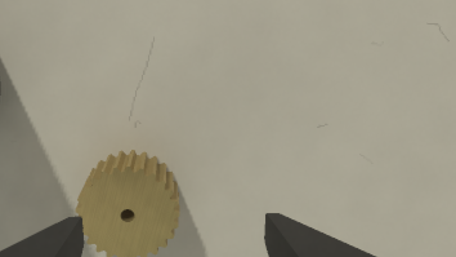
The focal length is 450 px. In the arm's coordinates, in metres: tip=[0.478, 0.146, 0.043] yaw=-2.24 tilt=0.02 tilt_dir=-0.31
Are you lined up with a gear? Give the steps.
Gear: pixel (134, 195)
Spot straight below the gripper: (173, 172)
Error right in the picture ≈ -0.017 m
Error up in the picture ≈ -0.002 m
Picture right, in the arm's axes = (cos(yaw), sin(yaw)) = (cos(-2.24), sin(-2.24)) = (-0.620, -0.784)
Picture up, in the arm's axes = (-sin(yaw), cos(yaw)) = (0.784, -0.620)
Move = error right * picture right + error up * picture up = -0.017 * (-0.620, -0.784) + (-0.002) * (0.784, -0.620) = (0.009, 0.015) m
Goal = tip + move = (0.478, 0.146) + (0.009, 0.015) = (0.487, 0.161) m
Distance to move = sqrt(0.009^2 + 0.015^2) = 0.017 m
Lined up (within 0.02 m)? 0.017 < 0.02, so yes
